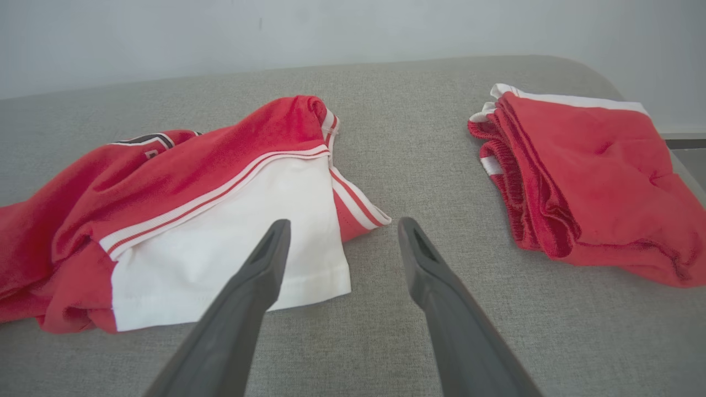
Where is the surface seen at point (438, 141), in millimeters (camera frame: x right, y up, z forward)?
(77, 71, 247)

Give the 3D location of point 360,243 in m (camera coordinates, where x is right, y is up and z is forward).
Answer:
(0.005, -0.019, 0.197)

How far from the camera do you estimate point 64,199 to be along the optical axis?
0.162 meters

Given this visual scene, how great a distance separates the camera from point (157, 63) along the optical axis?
1.532ft

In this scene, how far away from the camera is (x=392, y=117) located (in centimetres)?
26.8

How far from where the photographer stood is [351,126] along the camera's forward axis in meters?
0.262

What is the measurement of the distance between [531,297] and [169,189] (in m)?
0.253

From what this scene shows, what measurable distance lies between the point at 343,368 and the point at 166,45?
1.871 ft

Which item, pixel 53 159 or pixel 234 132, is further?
pixel 53 159

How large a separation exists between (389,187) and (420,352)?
0.403 feet

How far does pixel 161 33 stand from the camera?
0.427 metres

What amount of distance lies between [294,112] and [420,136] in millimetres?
115

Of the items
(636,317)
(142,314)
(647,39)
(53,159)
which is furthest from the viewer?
(647,39)

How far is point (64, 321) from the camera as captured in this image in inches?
5.78

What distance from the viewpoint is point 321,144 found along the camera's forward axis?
0.214 meters

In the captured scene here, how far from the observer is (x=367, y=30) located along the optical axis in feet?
1.415

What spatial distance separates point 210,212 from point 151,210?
3.8 centimetres

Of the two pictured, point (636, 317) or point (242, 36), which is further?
point (242, 36)

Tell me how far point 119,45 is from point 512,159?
0.624 m

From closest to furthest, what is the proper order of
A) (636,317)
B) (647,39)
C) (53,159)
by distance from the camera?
(636,317), (53,159), (647,39)

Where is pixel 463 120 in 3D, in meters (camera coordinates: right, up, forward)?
(0.107, 0.096, 0.262)

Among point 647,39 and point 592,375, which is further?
point 647,39

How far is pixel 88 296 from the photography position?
0.482 ft
